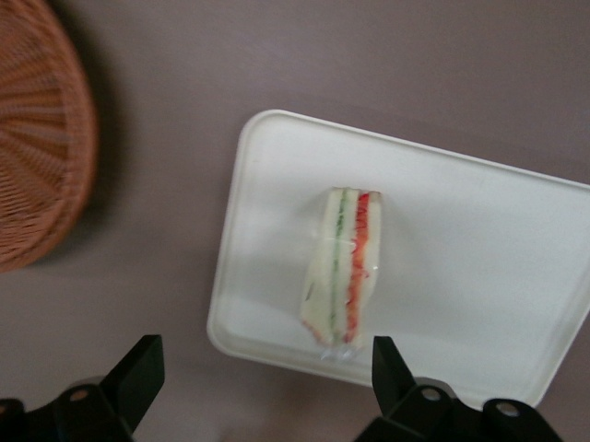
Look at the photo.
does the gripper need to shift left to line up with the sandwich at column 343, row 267 no
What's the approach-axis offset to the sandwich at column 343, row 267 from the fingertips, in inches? 5.2 inches
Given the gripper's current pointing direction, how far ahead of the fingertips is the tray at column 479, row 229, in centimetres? 19.3 centimetres
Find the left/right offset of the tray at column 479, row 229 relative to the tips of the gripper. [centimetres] right 19.3 centimetres
